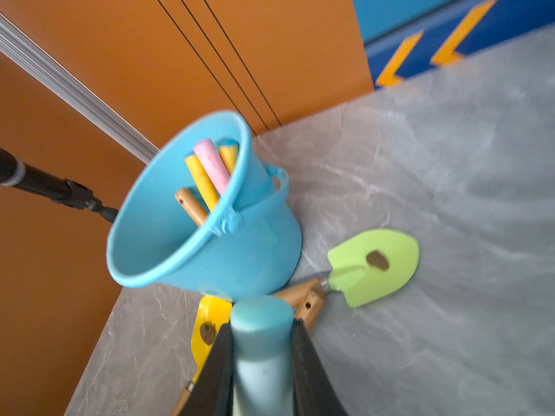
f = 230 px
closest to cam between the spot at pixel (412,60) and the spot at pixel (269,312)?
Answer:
the spot at pixel (269,312)
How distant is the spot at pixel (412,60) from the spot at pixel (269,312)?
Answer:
0.467 m
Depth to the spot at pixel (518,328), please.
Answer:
0.204 m
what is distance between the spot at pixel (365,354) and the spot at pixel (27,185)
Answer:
0.467 m
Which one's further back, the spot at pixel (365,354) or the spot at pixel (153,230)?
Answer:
the spot at pixel (153,230)
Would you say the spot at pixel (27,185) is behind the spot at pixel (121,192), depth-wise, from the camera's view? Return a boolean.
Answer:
false
